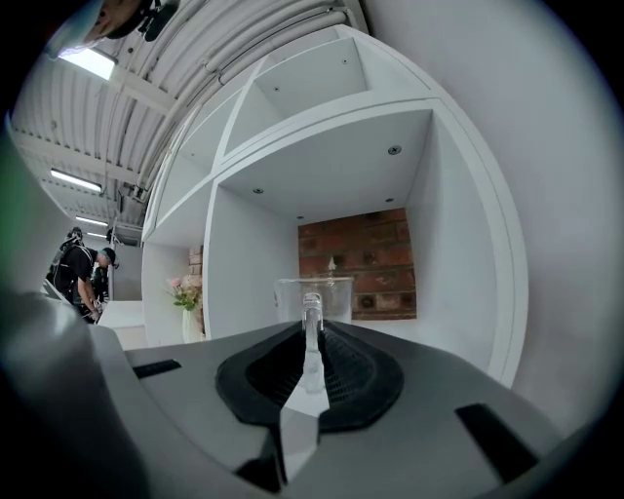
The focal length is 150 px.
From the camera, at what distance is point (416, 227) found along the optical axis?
0.706ft

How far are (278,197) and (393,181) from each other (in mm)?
181

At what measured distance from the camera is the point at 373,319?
34.6 cm

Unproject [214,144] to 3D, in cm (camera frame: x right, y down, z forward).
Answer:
(-37.1, -39.0, 42.4)

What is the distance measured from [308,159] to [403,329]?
12.17 inches

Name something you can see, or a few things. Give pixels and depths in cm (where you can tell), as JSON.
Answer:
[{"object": "clear cup", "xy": [336, 300]}, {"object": "brick wall", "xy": [356, 262], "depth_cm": 38.5}]

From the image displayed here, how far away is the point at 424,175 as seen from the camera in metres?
0.143

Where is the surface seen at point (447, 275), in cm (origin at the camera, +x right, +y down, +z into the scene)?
(14.3, 2.9, 12.4)

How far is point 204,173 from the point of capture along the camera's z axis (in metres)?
0.514

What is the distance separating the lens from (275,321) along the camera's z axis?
0.247 m

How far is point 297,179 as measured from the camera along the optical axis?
190 mm

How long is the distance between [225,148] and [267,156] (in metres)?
0.113

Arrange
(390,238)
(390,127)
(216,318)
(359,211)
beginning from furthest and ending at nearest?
(390,238) → (359,211) → (216,318) → (390,127)

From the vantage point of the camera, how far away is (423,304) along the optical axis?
8.12 inches

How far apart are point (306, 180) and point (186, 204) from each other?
0.260 meters

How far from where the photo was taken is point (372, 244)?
0.372 meters

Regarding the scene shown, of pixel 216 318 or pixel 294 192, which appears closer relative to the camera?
pixel 216 318

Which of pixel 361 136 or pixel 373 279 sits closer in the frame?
pixel 361 136
